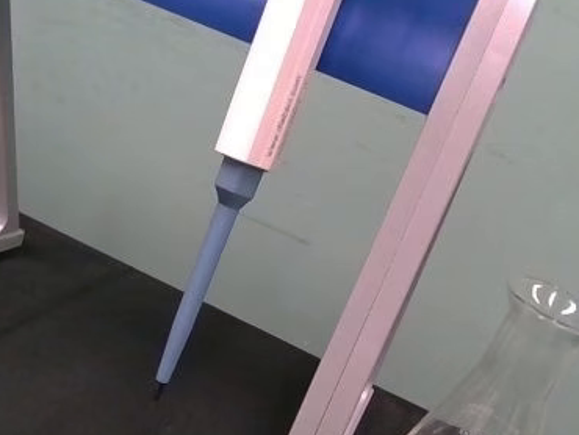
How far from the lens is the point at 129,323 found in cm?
41.2

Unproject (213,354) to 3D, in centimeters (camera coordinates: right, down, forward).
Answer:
(-5.0, 9.1, 40.6)

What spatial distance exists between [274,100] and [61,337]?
8.95 inches

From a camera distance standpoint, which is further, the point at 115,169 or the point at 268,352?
the point at 115,169

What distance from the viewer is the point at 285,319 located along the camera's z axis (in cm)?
75.3

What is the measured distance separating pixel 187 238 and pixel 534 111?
42.9 centimetres

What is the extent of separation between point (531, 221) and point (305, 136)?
0.255 m

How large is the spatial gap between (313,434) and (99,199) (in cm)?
63.0

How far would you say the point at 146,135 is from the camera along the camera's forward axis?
769mm

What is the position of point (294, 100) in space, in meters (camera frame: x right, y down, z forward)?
(0.002, -0.045, 0.247)

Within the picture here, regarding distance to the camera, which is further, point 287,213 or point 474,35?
point 287,213

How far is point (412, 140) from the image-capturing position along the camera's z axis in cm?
64.4

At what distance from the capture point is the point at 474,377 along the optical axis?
26.3 cm

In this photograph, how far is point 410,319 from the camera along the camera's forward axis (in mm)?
671

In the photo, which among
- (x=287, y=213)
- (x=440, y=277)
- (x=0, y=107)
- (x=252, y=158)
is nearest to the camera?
(x=252, y=158)

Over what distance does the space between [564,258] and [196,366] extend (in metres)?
0.394

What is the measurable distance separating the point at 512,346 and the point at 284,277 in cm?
50.1

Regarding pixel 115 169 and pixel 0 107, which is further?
pixel 115 169

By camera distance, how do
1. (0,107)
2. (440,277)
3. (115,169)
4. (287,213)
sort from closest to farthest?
1. (0,107)
2. (440,277)
3. (287,213)
4. (115,169)

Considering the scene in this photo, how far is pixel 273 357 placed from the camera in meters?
0.423

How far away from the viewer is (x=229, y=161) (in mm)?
244

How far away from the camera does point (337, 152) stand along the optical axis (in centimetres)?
68.0

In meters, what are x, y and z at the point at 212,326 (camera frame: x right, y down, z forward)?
(-0.055, 0.078, 0.439)
